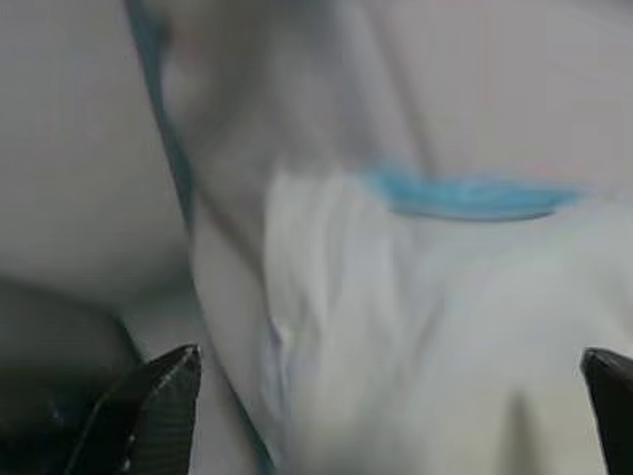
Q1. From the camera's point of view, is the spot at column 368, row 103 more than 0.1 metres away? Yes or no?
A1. Yes

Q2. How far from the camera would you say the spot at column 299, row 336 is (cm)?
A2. It's about 18.0 centimetres away.

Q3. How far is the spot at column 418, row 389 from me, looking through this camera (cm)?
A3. About 16.1 centimetres from the camera.

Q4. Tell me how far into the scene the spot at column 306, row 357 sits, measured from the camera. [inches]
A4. Estimated at 7.0 inches.

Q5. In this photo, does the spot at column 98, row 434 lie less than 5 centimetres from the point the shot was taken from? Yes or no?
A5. No

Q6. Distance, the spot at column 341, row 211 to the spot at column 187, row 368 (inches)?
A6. Somewhere around 3.9 inches.

